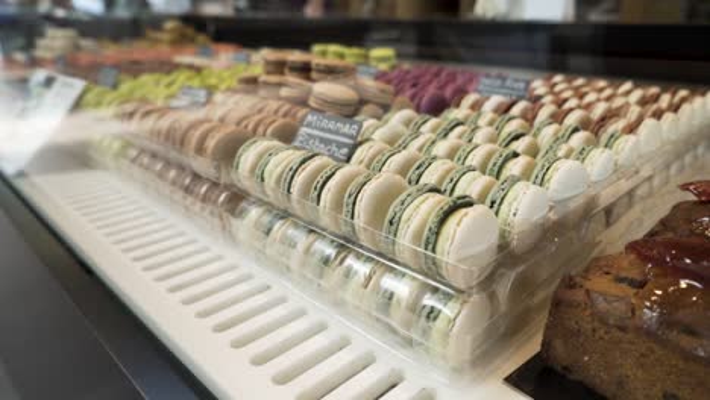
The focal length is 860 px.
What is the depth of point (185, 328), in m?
0.495
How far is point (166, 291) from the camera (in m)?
0.537
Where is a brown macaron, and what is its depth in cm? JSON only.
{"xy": [334, 99], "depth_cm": 71.8}
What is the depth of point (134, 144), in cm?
75.6
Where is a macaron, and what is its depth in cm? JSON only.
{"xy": [461, 241], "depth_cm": 44.8}
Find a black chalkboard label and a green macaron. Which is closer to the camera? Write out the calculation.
Black chalkboard label: pixel (328, 135), depth ≈ 60.0 cm
Green macaron: pixel (437, 226), depth ≈ 46.1 cm
Depths: 46.1 < 60.0
Answer: green macaron
